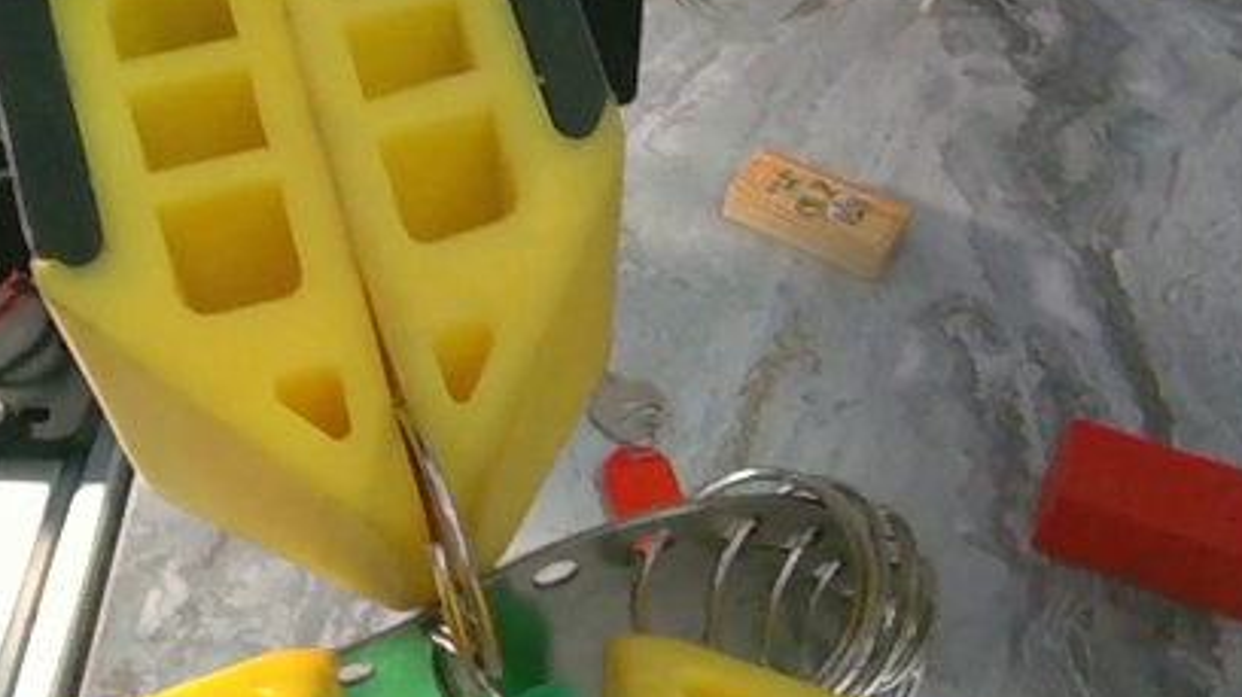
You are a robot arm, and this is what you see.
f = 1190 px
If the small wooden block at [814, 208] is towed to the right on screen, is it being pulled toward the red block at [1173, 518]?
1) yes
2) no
1)

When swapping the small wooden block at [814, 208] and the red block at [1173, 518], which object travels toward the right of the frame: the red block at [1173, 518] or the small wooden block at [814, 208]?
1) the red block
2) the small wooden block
2)

